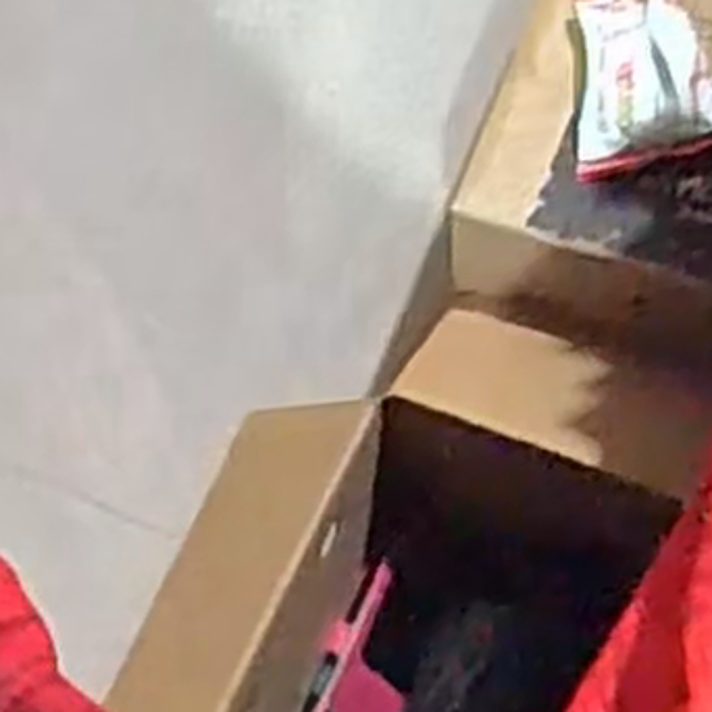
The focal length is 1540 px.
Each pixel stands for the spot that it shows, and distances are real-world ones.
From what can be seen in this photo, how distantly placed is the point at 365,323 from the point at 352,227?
0.071 m

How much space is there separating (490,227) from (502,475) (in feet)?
0.442

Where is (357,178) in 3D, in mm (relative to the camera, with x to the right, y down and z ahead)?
(1, -132, 1140)

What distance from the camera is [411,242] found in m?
1.126

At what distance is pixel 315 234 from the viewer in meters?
1.153

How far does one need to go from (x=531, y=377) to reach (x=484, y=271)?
0.241ft

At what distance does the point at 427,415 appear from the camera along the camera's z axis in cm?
75.7

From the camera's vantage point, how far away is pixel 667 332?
0.774 metres

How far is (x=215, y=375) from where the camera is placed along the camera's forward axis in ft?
3.884

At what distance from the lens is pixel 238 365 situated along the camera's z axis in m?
1.177

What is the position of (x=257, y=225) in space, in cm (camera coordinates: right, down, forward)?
(-7.5, -9.9, 117.3)

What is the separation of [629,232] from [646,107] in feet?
0.213

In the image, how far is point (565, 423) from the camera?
0.754 m

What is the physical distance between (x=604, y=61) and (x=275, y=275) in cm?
41.6

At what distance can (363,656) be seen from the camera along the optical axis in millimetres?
833

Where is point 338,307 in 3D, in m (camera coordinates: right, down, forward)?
(-0.013, -0.036, 1.144)

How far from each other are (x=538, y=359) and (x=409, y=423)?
86 mm

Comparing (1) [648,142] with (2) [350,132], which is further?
(2) [350,132]

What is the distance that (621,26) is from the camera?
0.816 metres
